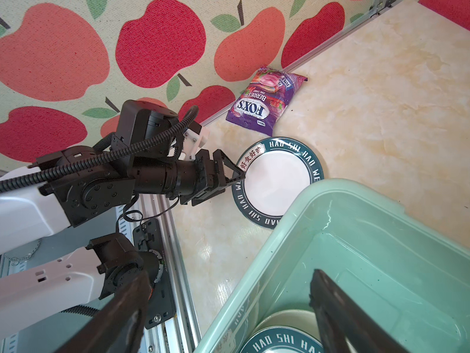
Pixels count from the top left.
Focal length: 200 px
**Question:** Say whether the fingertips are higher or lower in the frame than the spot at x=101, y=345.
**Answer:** higher

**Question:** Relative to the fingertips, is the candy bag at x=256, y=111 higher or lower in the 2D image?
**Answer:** higher

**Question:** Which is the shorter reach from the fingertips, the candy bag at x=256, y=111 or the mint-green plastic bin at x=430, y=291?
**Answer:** mint-green plastic bin

